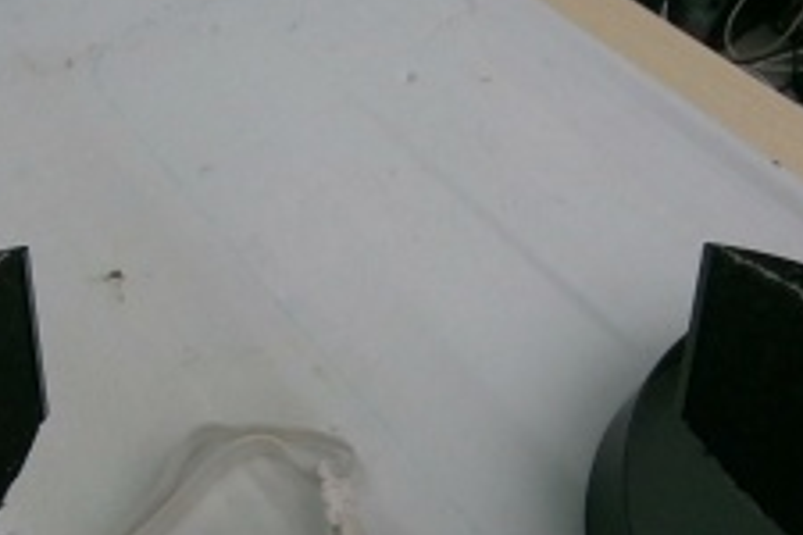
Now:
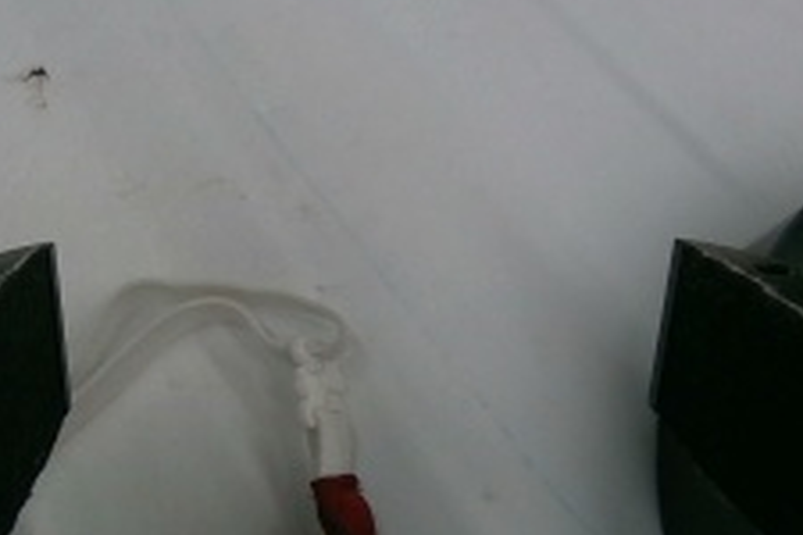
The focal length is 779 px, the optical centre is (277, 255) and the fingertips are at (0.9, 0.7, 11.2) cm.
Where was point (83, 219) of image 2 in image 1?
[157, 382]
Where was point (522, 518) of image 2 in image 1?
out of view
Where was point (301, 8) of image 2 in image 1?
[306, 222]
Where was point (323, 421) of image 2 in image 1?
[343, 521]
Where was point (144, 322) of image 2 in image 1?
[207, 456]
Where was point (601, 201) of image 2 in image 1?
[532, 358]
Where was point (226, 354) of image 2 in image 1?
[267, 479]
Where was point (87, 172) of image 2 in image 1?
[157, 347]
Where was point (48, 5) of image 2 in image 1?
[120, 224]
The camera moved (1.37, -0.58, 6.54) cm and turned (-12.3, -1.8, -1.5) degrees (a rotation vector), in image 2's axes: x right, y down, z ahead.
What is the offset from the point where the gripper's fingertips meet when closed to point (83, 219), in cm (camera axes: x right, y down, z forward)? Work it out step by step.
Same point in image 1: (157, 382)
Lens distortion: small
Corrected for the turn = (157, 382) rotated by (12.3, 1.8, 1.5) degrees = (182, 211)
Shift in x = 182 - 83 = 99 px
Pixels from centre = 182 - 277 = -95 px
Depth = (focal length × move right - pixels from centre × move ahead) / shift = (779 × 1.37 - (-95) × 6.54) / 99 = (1067.23 - (-621.3)) / 99 = 1688.53 / 99 = 17.1 cm
Right of the camera = (x - centre x) × depth / focal length = (83 - 277) × 17.1 / 779 = -4.3 cm
Down from the camera = (y - centre y) × depth / focal length = (219 - 255) × 17.1 / 779 = -0.8 cm
Offset = (right, down, depth) - fingertips = (-4.3, -0.8, 17.1) - (0.9, 0.7, 11.2) = (-5.2, -1.5, 5.9) cm
Between the fingers? no
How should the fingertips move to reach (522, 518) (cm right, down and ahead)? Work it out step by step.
Same point in image 1: out of view, so can't triangulate
Estimated depth ≈ 14.6 cm
Right of the camera = (x - centre x) × depth / focal length = (522 - 277) × 14.6 / 779 = 4.6 cm
Down from the camera = (y - centre y) × depth / focal length = (518 - 255) × 14.6 / 779 = 4.9 cm
Offset = (right, down, depth) - fingertips = (4.6, 4.9, 14.6) - (0.9, 0.7, 11.2) = (3.7, 4.2, 3.4) cm
Between the fingers? no
